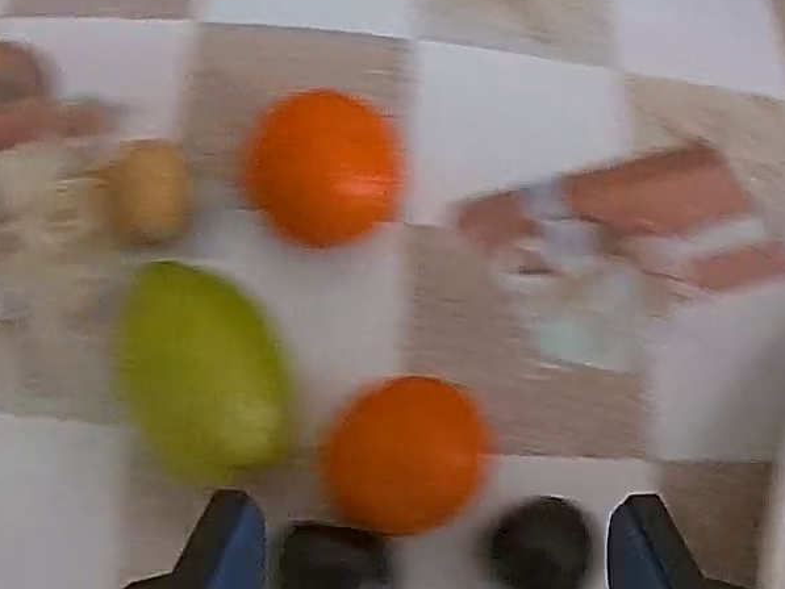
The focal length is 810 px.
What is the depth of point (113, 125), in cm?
21.4
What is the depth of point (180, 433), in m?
0.158
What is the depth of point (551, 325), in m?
0.212
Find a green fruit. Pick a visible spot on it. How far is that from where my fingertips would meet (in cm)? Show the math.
Where the fingertips would meet: pixel (426, 505), depth ≈ 13.1 cm
Green fruit: pixel (199, 358), depth ≈ 15.9 cm
Ahead = object depth - fingertip depth = 15.9 - 13.1 = 2.8 cm
Right of the fingertips ≈ -4.6 cm
Down from the fingertips ≈ -2.2 cm
Straight-line distance = √(ahead² + right² + down²) = √(2.8² + (-4.6)² + (-2.2)²) = 5.8 cm
